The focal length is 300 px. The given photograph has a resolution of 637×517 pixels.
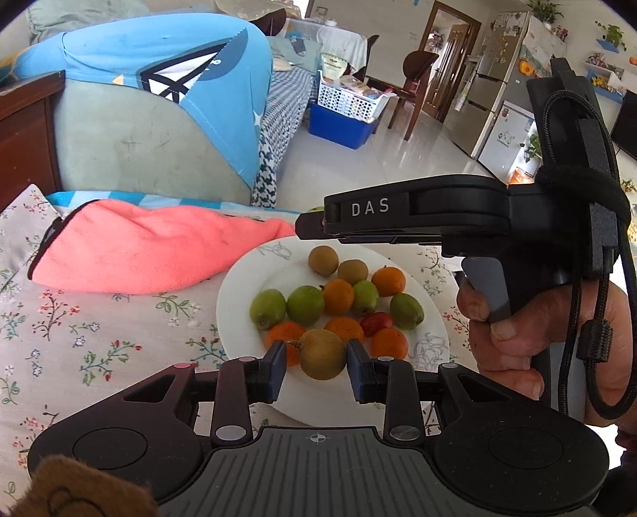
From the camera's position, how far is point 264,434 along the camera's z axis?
6.0 cm

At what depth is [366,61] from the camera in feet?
6.366

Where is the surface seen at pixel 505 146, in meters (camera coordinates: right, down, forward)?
(1.662, -1.163, 2.117)

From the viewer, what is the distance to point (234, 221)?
0.300 meters

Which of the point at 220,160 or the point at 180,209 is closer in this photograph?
the point at 180,209

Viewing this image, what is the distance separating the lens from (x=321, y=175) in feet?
4.092

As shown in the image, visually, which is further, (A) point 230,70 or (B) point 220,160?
(B) point 220,160

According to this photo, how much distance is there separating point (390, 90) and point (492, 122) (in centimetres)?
154.5

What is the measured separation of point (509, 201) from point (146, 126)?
380mm

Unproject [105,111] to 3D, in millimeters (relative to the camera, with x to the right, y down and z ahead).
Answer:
(-275, -211, 264)

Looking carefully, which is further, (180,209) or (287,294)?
(180,209)

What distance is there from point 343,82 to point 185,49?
1.461 m

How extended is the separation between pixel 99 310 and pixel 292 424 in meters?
0.182

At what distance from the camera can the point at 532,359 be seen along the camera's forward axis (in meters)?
0.121

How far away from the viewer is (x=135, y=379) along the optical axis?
0.171m

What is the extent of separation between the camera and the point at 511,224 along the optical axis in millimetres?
97

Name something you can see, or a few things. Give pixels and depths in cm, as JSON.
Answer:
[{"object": "brown round fruit", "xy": [321, 355], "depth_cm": 13.8}, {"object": "white plate", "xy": [243, 278], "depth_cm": 25.1}, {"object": "floral cloth", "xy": [80, 338], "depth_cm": 17.5}, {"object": "pink towel", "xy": [139, 247], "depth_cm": 23.0}]

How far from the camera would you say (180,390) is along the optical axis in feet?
0.251
